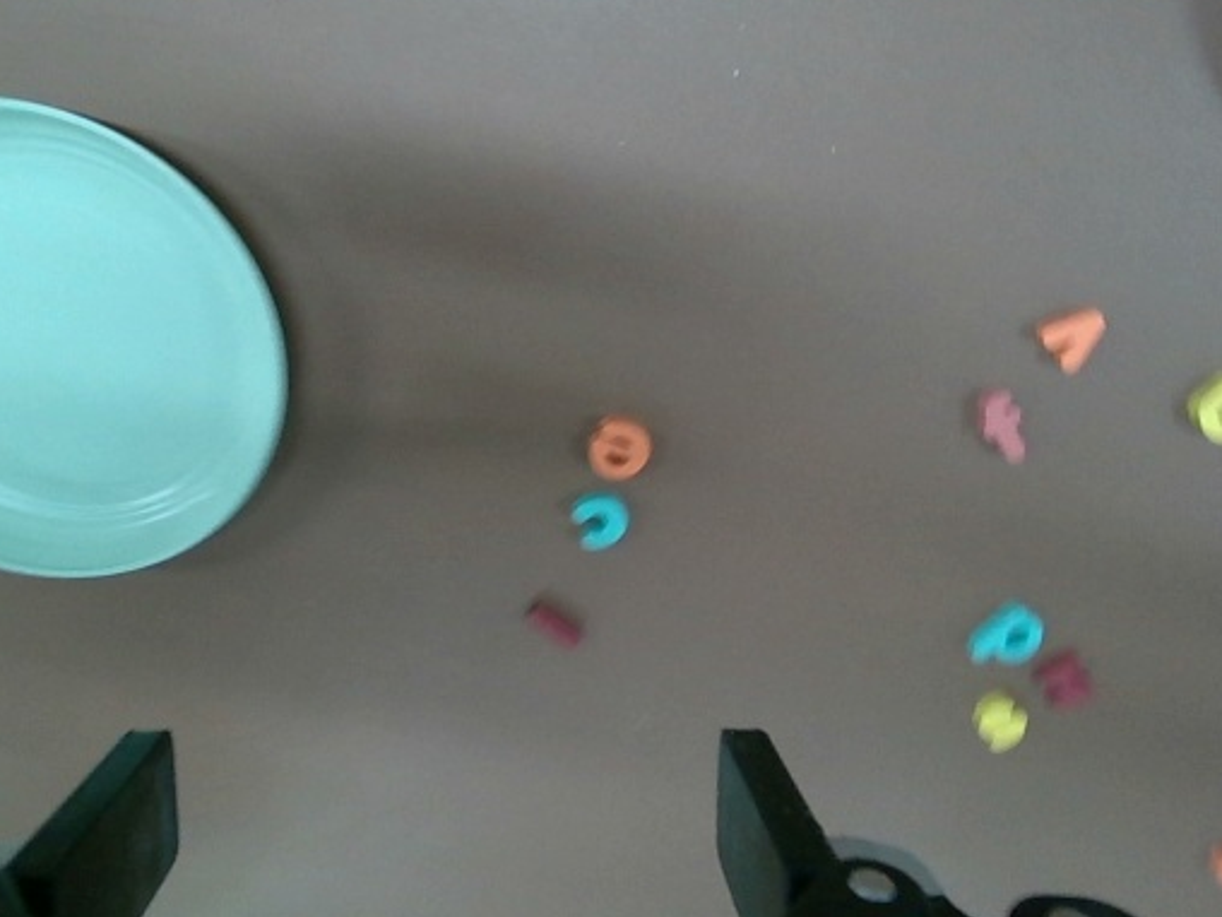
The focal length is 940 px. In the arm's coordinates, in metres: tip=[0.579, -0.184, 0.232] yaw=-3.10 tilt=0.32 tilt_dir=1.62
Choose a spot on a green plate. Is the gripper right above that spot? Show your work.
Green plate: at (20, 328)
Where the gripper would land: (478, 316)
Gap right in the picture: about -0.189 m
Gap up in the picture: about 0.001 m
Picture right, in the arm's axes = (cos(yaw), sin(yaw)) = (cos(-3.10), sin(-3.10)) = (-0.999, -0.042)
Picture up, in the arm's axes = (-sin(yaw), cos(yaw)) = (0.042, -0.999)
Move = gap right * picture right + gap up * picture up = -0.189 * (-0.999, -0.042) + 0.001 * (0.042, -0.999) = (0.189, 0.007) m
New position = tip + move = (0.579, -0.184) + (0.189, 0.007) = (0.768, -0.177) m
Length of the move = sqrt(0.189^2 + 0.007^2) = 0.189 m
Lined up (within 0.02 m)? 0.189 >= 0.02, so no
